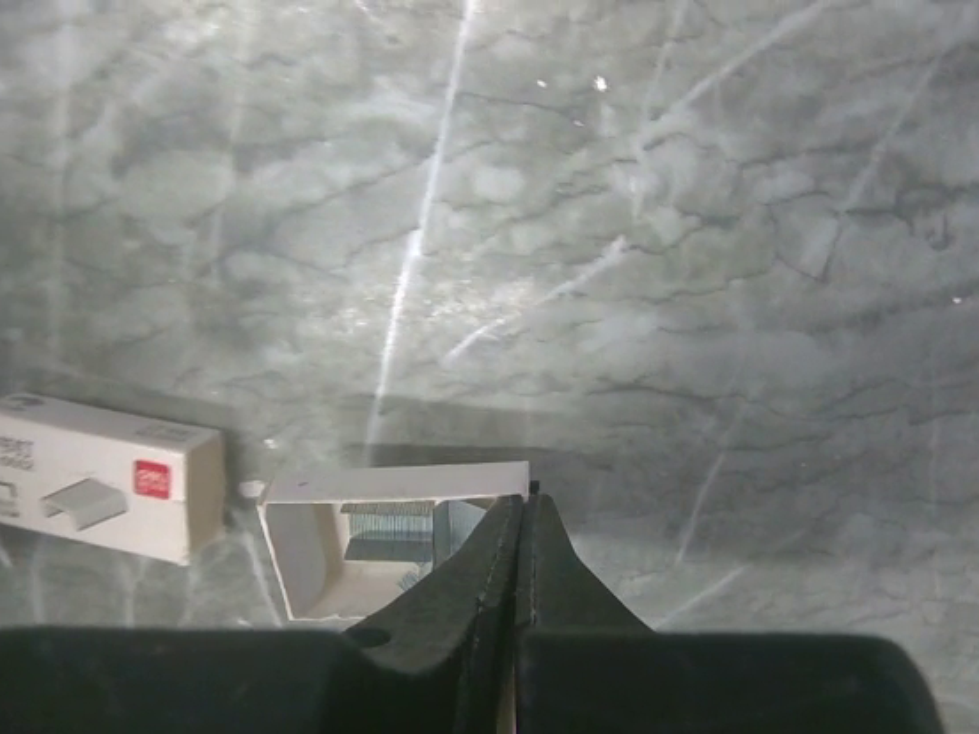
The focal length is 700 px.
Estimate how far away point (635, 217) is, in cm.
13.1
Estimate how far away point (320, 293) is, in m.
0.148
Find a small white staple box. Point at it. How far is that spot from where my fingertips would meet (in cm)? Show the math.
Where the fingertips would meet: pixel (525, 508), depth ≈ 14.9 cm
Small white staple box: pixel (130, 483), depth ≈ 15.6 cm
Ahead = object depth − fingertip depth = 15.6 − 14.9 = 0.7 cm
Right of the fingertips ≈ -8.9 cm
Down from the fingertips ≈ -0.5 cm
Total distance = √(ahead² + right² + down²) = √(0.7² + (-8.9)² + (-0.5)²) = 8.9 cm
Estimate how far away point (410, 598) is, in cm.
8.9
